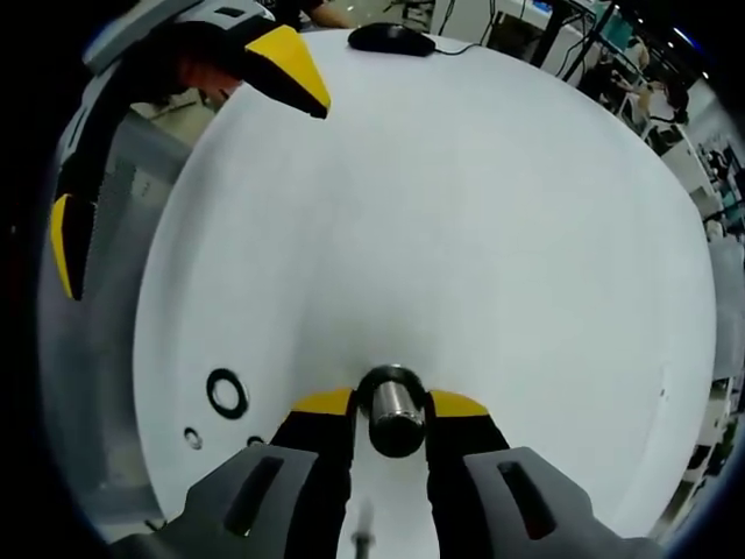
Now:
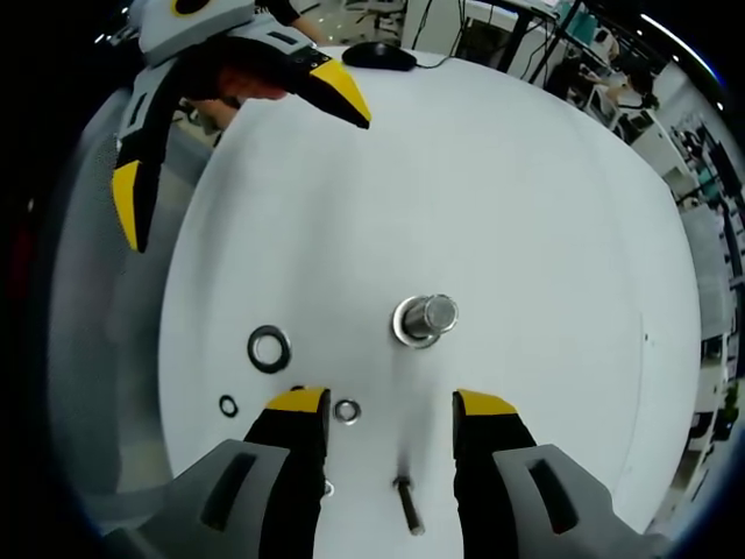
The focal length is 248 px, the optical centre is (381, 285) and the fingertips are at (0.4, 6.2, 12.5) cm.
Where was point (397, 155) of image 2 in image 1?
[398, 158]
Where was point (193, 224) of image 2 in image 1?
[165, 235]
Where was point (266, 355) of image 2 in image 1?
[224, 399]
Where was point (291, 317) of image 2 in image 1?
[255, 348]
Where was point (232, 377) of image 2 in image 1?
[195, 414]
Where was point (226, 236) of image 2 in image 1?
[191, 256]
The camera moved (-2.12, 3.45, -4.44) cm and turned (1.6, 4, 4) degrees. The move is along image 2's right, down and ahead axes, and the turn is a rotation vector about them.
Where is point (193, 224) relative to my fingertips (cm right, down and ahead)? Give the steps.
Match in image 1: (165, 235)
Lens distortion: too large to triangulate
Estimated depth ~ 18.3 cm
Right of the camera ~ -18.0 cm
Down from the camera ~ -5.9 cm
Offset = (right, down, depth) - fingertips = (-18.0, -5.9, 18.3) - (0.4, 6.2, 12.5) = (-18.4, -12.1, 5.8) cm
Is that point where the fingertips would close? no
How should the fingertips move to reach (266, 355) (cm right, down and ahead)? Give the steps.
Match in image 1: (224, 399)
Lens distortion: too large to triangulate
Estimated depth ~ 16.2 cm
Right of the camera ~ -8.4 cm
Down from the camera ~ 5.1 cm
Offset = (right, down, depth) - fingertips = (-8.4, 5.1, 16.2) - (0.4, 6.2, 12.5) = (-8.8, -1.1, 3.7) cm
Is that point where the fingertips would close? no
